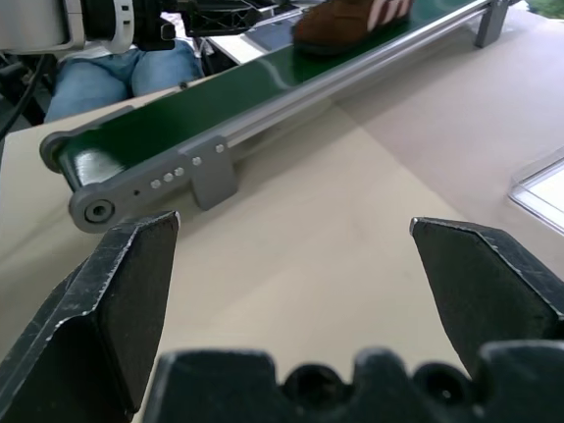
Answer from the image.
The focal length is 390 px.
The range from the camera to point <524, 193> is 32.1 centimeters.
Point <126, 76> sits 89.7 centimeters from the camera.
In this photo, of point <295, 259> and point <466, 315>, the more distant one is point <295, 259>.
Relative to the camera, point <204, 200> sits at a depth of 32.8 centimeters.
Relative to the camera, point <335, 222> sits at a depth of 31.4 centimeters.
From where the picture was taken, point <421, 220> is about 10.2 centimeters away.
